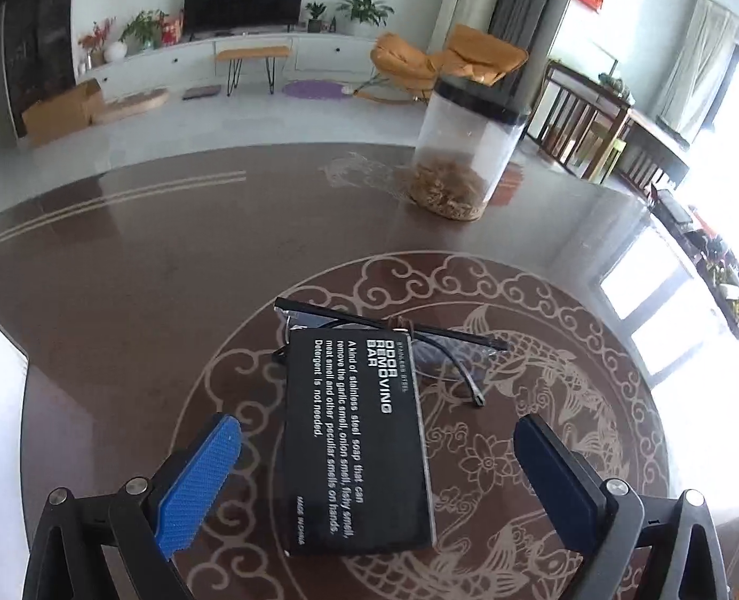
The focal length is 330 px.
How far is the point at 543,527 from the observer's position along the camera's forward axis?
13.5 centimetres

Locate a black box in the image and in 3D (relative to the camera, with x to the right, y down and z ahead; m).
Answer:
(356,442), at (-0.005, 0.057, 0.123)

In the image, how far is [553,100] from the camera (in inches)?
67.15

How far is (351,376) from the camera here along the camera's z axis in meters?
0.14

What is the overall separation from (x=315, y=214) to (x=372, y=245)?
2.20 inches

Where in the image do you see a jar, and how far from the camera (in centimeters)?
[463, 161], 25.5 centimeters

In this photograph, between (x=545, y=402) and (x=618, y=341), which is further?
(x=618, y=341)

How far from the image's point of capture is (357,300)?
21.2 cm

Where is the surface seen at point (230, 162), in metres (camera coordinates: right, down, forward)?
(-0.141, -0.142, 0.295)

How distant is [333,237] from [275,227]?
4.6cm

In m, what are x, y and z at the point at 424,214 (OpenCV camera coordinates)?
(0.049, -0.078, 0.286)

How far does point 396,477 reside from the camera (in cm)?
11.7

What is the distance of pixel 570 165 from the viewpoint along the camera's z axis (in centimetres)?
176.9

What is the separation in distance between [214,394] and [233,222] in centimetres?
14.2

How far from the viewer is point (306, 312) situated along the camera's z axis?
0.576ft

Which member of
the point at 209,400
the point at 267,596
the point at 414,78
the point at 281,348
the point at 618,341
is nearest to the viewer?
the point at 267,596

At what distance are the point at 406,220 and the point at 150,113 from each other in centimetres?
234.5

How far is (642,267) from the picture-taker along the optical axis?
34.0cm

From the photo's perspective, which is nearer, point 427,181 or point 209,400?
point 209,400
